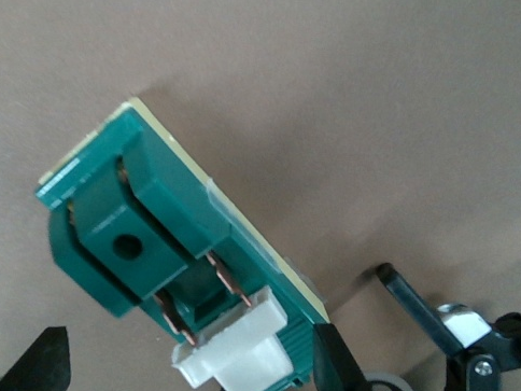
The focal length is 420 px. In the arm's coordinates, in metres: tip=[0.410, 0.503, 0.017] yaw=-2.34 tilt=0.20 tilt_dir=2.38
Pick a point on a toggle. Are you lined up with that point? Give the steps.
Toggle: pixel (238, 351)
Spot straight below the gripper: (191, 332)
Error right in the picture: about 0.017 m
Error up in the picture: about 0.014 m (as if seen from straight overhead; perspective puts the point's pixel below the landing spot)
Picture right, in the arm's axes = (cos(yaw), sin(yaw)) = (cos(-2.34), sin(-2.34)) = (-0.696, -0.718)
Picture up, in the arm's axes = (-sin(yaw), cos(yaw)) = (0.718, -0.696)
Move = error right * picture right + error up * picture up = 0.017 * (-0.696, -0.718) + 0.014 * (0.718, -0.696) = (-0.002, -0.022) m
Goal = tip + move = (0.410, 0.503) + (-0.002, -0.022) = (0.408, 0.481) m
Length of the move = sqrt((-0.002)^2 + (-0.022)^2) = 0.022 m
Lined up (within 0.02 m)? 0.022 >= 0.02, so no
